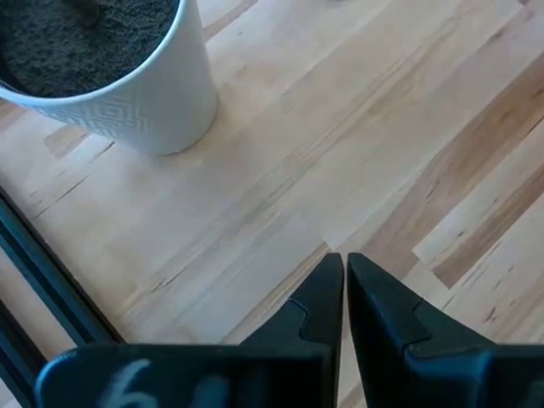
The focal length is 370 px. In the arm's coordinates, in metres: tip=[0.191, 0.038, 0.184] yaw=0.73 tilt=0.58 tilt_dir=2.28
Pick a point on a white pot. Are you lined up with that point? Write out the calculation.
White pot: at (151, 111)
Going straight down, the gripper lands at: (325, 285)
Gap right in the picture ≈ -0.109 m
Gap up in the picture ≈ 0.104 m
Picture right, in the arm's axes = (cos(yaw), sin(yaw)) = (cos(0.73), sin(0.73)) = (0.745, 0.667)
Picture up, in the arm's axes = (-sin(yaw), cos(yaw)) = (-0.667, 0.745)
Move = gap right × picture right + gap up × picture up = -0.109 × (0.745, 0.667) + 0.104 × (-0.667, 0.745) = (-0.151, 0.005) m
Target = tip + move = (0.191, 0.038) + (-0.151, 0.005) = (0.040, 0.043) m
Distance to move = √((-0.151)² + 0.005²) = 0.151 m
Lined up (within 0.02 m)? 0.151 ≥ 0.02, so no
